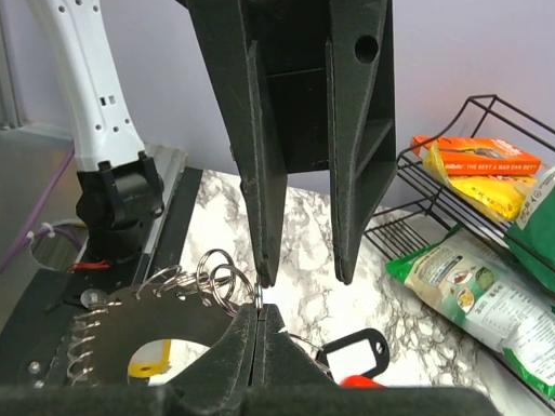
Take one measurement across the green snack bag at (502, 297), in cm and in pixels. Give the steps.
Actual span: about 9.7 cm
Endpoints: (472, 335), (519, 277)
Span in pixels = sqrt((519 - 472)^2 + (335 - 277)^2) = 75 px
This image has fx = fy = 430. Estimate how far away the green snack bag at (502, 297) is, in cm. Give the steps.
Depth = focal length * actual span / span in pixels = 430 * 9.7 / 75 = 55.6 cm
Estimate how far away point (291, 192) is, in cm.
77.7
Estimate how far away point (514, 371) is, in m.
0.582
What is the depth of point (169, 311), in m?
0.170
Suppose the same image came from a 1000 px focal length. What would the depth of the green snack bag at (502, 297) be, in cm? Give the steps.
Depth = focal length * actual span / span in pixels = 1000 * 9.7 / 75 = 129.3 cm
